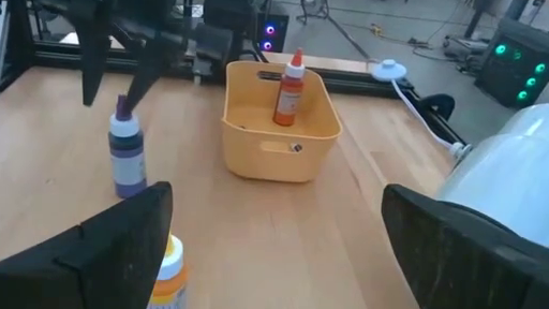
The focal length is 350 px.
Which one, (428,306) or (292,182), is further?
(292,182)

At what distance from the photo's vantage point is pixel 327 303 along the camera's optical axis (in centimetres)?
31.1

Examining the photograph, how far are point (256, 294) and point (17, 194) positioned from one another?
263 mm

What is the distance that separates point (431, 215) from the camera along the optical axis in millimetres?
87

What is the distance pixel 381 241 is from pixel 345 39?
3.204 m

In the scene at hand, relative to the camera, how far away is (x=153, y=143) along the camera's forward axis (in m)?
0.449

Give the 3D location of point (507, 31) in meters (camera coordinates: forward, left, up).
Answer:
(2.936, -1.875, 0.992)

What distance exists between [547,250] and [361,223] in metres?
0.339

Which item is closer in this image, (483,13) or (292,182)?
(292,182)

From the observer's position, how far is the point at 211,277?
30.8 cm

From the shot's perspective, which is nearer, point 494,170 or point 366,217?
point 494,170

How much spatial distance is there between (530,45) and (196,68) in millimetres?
3019

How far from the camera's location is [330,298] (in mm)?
316

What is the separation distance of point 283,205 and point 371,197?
0.377 ft

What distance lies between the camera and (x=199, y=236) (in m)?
0.342

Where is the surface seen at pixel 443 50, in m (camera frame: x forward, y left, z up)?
(3.759, -1.755, 1.082)

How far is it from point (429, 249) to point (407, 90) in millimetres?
651

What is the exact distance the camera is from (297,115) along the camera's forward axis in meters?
0.531

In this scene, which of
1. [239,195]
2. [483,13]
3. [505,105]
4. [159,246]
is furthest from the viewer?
[483,13]

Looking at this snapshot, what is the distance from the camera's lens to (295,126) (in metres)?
0.531

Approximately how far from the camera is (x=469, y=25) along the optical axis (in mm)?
3607

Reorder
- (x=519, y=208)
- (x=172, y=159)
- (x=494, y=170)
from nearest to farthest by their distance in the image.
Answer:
(x=519, y=208), (x=494, y=170), (x=172, y=159)

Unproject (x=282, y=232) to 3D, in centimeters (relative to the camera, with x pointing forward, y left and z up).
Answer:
(36.8, -0.8, -8.1)
